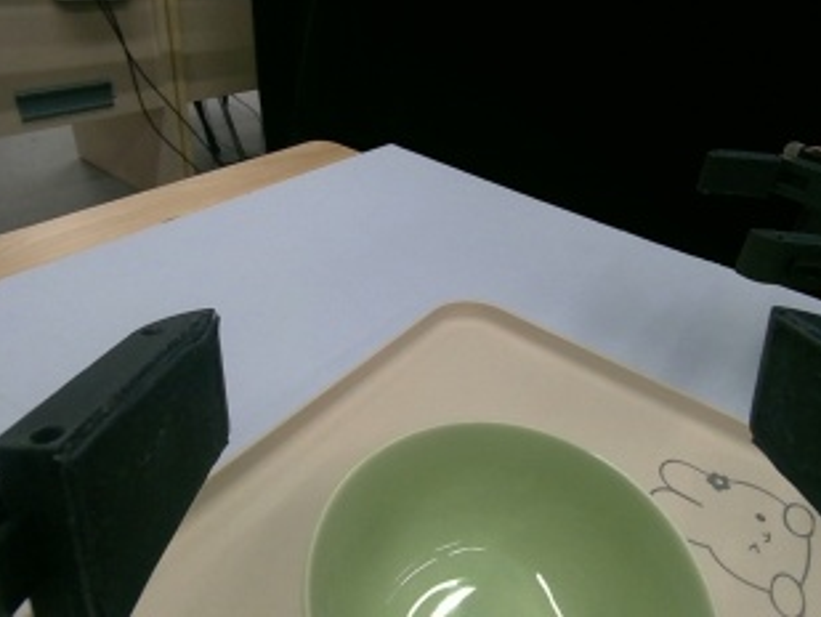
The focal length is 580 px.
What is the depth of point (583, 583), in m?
0.21
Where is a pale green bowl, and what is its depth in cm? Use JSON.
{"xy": [484, 522], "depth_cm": 22.8}
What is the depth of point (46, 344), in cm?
31.7
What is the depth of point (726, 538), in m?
0.26
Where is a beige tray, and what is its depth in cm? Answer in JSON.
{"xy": [474, 368], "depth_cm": 34.1}
